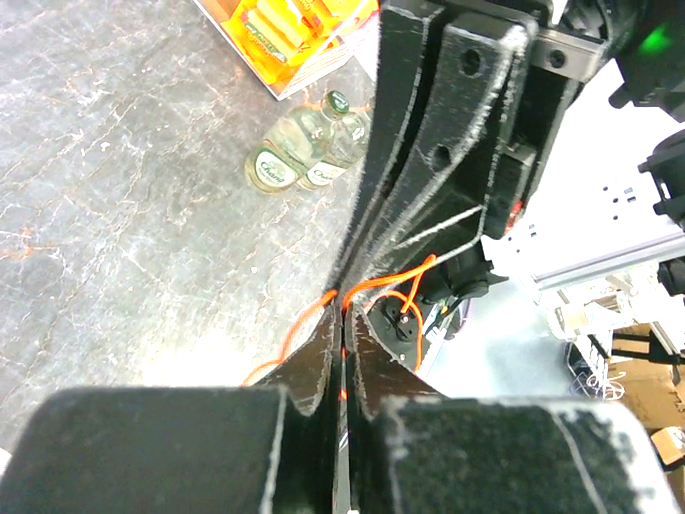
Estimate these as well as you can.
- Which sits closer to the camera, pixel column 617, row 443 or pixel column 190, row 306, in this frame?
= pixel column 617, row 443
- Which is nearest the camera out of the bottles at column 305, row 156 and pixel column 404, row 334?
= bottles at column 305, row 156
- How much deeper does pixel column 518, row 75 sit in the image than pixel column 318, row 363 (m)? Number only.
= 0.041
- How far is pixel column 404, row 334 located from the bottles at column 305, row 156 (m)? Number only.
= 0.289
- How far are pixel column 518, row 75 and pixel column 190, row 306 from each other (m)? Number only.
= 0.389
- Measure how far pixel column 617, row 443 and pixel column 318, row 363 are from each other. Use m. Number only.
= 0.067
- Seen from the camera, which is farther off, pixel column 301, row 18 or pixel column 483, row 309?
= pixel column 483, row 309
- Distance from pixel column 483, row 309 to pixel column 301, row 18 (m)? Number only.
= 0.547
